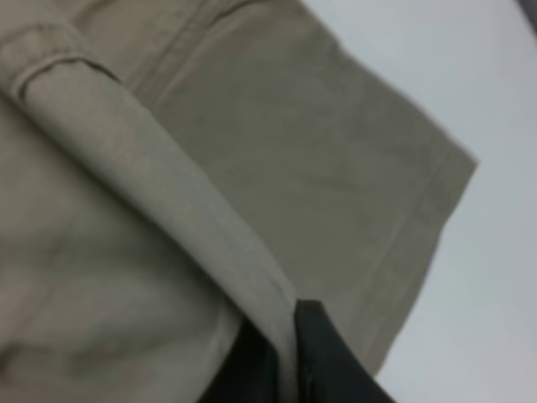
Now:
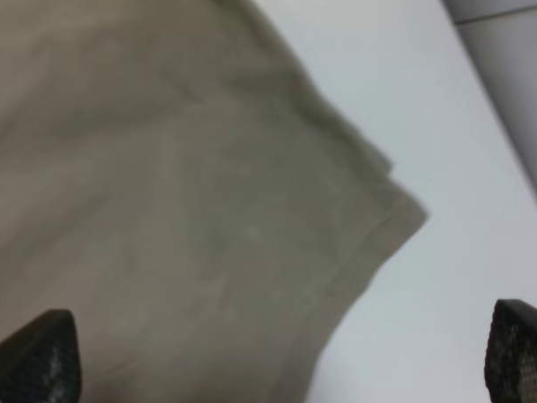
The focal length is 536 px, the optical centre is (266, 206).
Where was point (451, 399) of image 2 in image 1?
[525, 369]
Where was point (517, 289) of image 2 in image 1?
out of view
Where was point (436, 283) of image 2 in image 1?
[504, 259]
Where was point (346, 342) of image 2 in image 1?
[420, 311]
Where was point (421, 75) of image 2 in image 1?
[478, 68]
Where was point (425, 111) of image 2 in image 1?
[485, 100]
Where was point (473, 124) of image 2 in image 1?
[534, 110]
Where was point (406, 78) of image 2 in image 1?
[464, 71]
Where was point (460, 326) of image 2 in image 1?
[531, 301]
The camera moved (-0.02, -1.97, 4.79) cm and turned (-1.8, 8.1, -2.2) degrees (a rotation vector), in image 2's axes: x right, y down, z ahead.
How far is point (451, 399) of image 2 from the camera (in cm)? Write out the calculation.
Match in image 1: (525, 369)
Lens distortion: small
Without the rotation = (525, 369) rotated by (1.8, -8.1, 2.2) degrees = (430, 350)
Shift in y = 350 - 399 = -49 px
Pixels from centre = 350 - 206 = 144 px
Depth = (focal length * move down - pixels from centre * move ahead) / shift = (536 * (-1.97) - 144 * 4.79) / (-49) = (-1055.92 - 689.76) / (-49) = -1745.68 / (-49) = 35.6 cm
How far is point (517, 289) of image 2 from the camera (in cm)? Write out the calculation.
Match in image 1: out of view, so can't triangulate
Depth ≈ 38.8 cm
